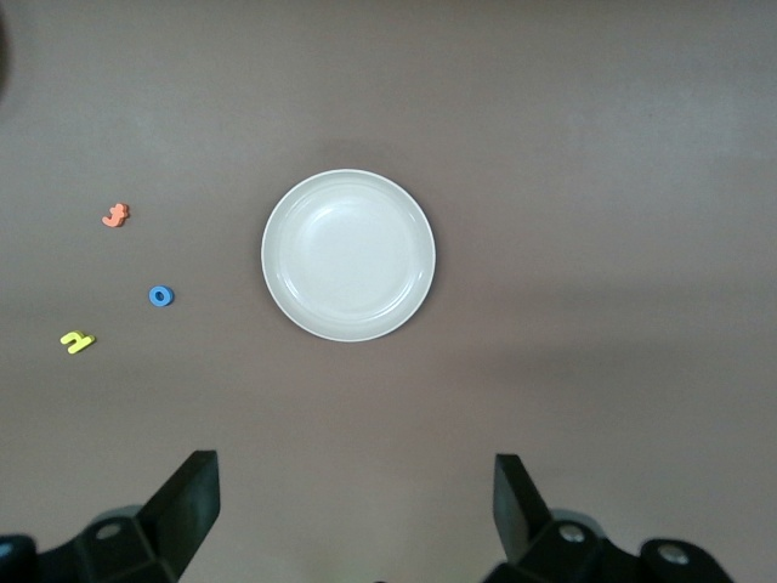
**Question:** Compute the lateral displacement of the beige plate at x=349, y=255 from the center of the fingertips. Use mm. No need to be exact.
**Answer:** left by 35

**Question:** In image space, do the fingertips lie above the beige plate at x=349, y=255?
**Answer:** no

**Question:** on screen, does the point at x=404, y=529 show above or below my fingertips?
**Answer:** below

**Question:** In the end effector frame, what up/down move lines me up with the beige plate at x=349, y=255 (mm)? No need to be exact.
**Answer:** up by 58

